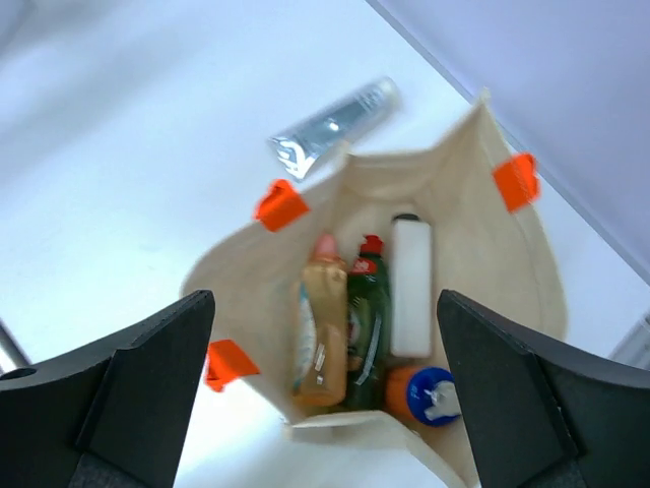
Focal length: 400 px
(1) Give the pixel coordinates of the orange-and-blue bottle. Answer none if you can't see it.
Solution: (x=427, y=395)
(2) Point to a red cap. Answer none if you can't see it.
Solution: (x=373, y=245)
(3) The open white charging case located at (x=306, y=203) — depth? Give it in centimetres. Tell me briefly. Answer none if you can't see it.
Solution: none
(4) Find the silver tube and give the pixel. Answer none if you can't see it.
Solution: (x=335, y=124)
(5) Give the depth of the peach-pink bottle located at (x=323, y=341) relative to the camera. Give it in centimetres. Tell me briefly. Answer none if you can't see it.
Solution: Roughly 42.0 centimeters.
